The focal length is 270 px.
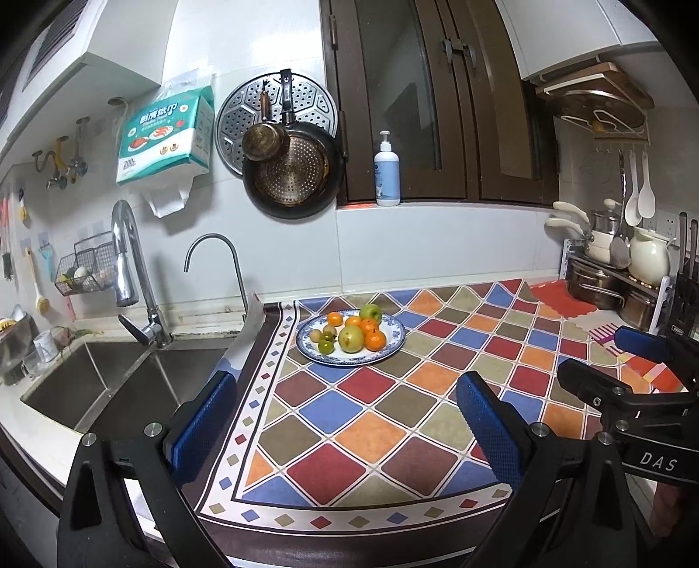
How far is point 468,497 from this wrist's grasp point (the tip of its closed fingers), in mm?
229

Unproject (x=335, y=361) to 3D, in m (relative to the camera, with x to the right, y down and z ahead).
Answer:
(-0.018, 0.112, 0.455)

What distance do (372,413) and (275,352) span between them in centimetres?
24.9

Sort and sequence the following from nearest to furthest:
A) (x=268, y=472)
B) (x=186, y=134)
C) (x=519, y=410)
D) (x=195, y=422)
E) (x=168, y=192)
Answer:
(x=195, y=422) < (x=268, y=472) < (x=519, y=410) < (x=186, y=134) < (x=168, y=192)

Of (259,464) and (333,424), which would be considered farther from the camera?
(333,424)

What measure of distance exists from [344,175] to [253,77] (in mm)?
348

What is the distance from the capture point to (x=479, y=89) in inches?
21.25

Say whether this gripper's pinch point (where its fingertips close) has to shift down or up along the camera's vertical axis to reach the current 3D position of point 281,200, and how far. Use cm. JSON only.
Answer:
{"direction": "up", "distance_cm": 24.4}

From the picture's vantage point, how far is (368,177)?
0.64m

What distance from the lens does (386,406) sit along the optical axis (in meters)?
0.36

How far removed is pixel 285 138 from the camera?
47.2cm

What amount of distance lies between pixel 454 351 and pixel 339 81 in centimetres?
70.4

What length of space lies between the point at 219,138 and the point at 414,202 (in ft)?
1.69

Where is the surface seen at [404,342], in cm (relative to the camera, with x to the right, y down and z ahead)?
(11.4, 8.9, 51.6)

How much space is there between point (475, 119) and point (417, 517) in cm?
87.8

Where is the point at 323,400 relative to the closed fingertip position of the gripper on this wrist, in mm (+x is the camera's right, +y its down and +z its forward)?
(-33, 120, 249)

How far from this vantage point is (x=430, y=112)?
58.6 centimetres

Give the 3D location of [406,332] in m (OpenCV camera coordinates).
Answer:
(0.125, 0.074, 0.551)

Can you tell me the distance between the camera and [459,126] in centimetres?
58.9

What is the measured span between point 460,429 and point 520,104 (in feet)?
3.06

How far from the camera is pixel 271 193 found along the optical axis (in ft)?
1.76

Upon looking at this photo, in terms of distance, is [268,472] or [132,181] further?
[132,181]

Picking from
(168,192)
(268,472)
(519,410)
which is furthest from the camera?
(168,192)

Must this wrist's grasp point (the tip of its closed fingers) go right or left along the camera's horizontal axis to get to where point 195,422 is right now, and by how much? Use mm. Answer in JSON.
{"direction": "left", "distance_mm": 50}

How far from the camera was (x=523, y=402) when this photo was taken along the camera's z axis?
0.32 metres

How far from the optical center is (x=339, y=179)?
56.5 cm

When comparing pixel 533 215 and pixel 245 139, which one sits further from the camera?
pixel 533 215
